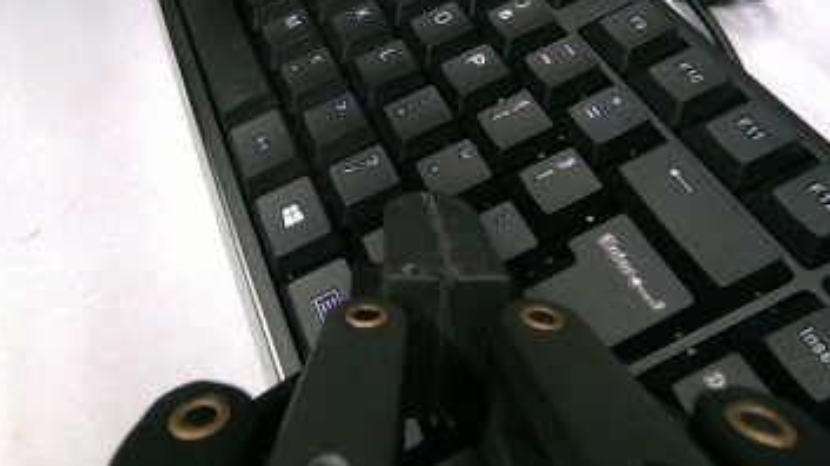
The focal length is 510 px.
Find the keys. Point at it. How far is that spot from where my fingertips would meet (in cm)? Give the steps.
Where the fingertips would meet: pixel (413, 235), depth ≈ 11.2 cm
Keys: pixel (440, 43), depth ≈ 13.8 cm
Forward = object depth - fingertip depth = 13.8 - 11.2 = 2.6 cm
Right of the fingertips ≈ 1.0 cm
Down from the fingertips ≈ -5.0 cm
Total distance = √(forward² + right² + down²) = √(2.6² + 1.0² + (-5.0)²) = 5.7 cm
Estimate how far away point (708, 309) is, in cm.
9.8
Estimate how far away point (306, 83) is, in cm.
14.0
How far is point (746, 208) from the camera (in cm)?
10.6
